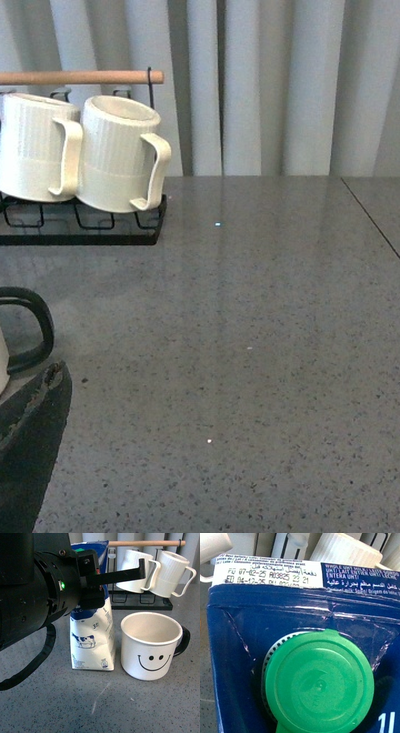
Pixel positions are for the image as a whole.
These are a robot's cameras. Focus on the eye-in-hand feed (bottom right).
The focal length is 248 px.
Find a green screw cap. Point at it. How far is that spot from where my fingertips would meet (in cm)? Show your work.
Where the fingertips would meet: pixel (292, 708), depth: about 10.2 cm
Green screw cap: pixel (317, 689), depth: about 6.7 cm
Forward = object depth - fingertip depth = 6.7 - 10.2 = -3.5 cm
Right of the fingertips: about 0.4 cm
Down from the fingertips: about -1.2 cm
Distance = sqrt(forward^2 + right^2 + down^2) = sqrt((-3.5)^2 + 0.4^2 + (-1.2)^2) = 3.7 cm
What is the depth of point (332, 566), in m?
0.084
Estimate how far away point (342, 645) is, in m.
0.067
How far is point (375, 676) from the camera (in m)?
0.074
